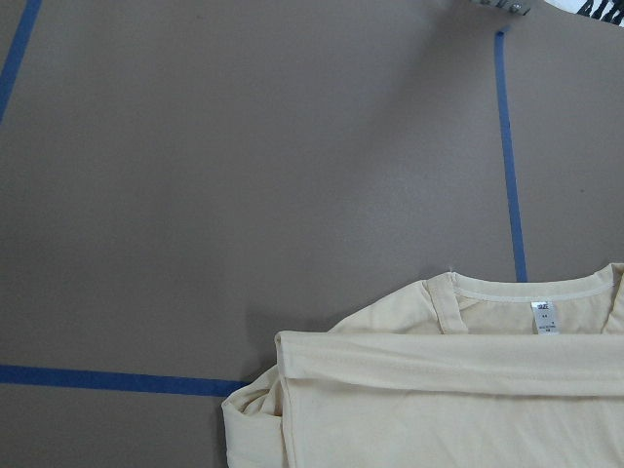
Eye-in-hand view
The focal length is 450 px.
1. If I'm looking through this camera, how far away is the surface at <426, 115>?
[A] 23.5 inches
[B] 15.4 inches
[B]
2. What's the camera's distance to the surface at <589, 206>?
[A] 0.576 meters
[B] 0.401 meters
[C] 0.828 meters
[B]
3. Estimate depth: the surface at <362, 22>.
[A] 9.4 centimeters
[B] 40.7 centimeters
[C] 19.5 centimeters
[B]
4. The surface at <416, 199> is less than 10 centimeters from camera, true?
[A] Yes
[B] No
[B]
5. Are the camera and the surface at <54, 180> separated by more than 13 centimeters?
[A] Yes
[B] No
[A]
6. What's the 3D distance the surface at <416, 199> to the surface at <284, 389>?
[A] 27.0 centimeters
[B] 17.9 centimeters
[B]
